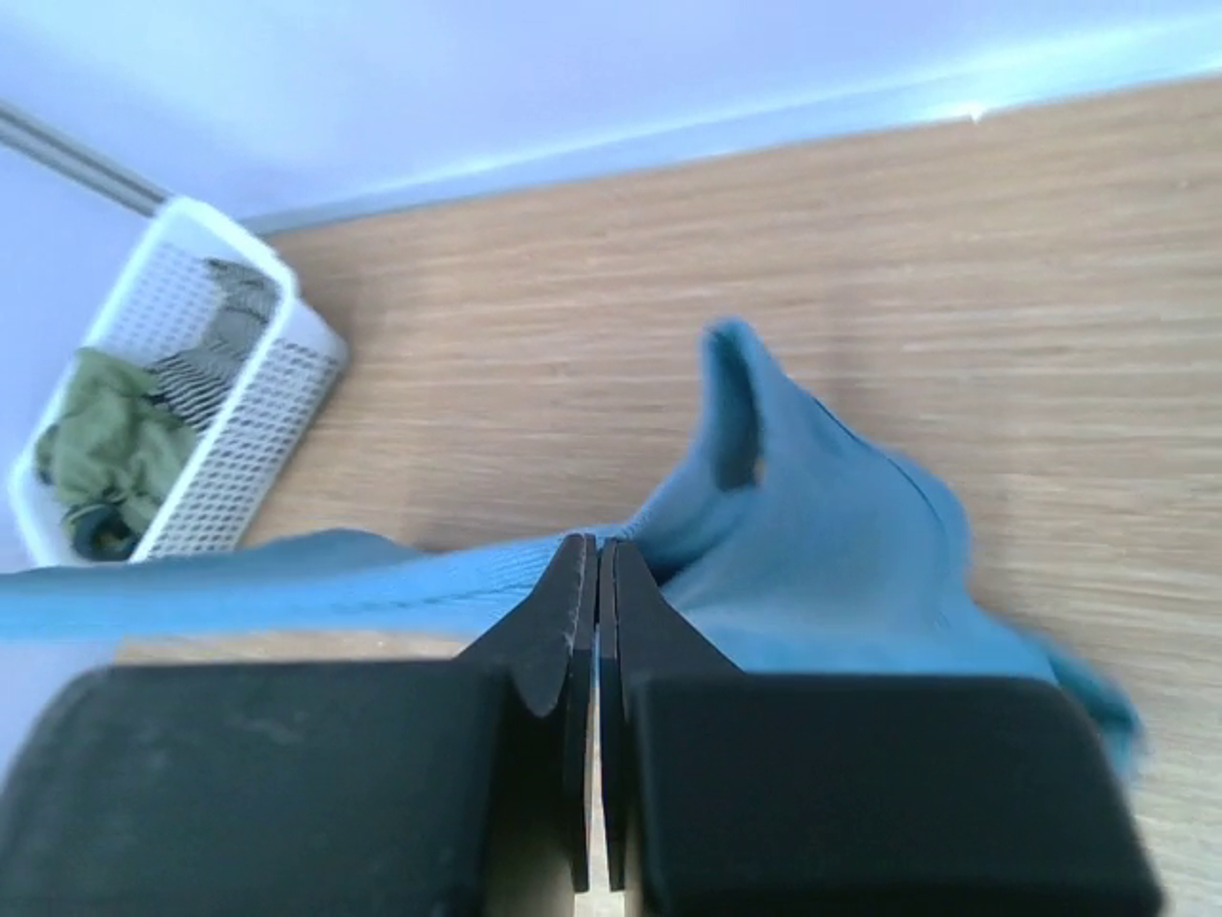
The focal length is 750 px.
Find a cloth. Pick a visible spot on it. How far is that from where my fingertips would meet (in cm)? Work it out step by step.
Where the fingertips would meet: at (599, 548), depth ≈ 14.9 cm
Cloth: at (111, 457), depth ≈ 70.3 cm
Ahead = object depth - fingertip depth = 70.3 - 14.9 = 55.4 cm
Right of the fingertips ≈ -47.4 cm
Down from the fingertips ≈ -1.8 cm
Straight-line distance = √(ahead² + right² + down²) = √(55.4² + (-47.4)² + (-1.8)²) = 72.9 cm
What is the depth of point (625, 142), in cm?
58.0
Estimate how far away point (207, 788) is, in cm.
3.2
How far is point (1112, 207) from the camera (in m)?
0.410
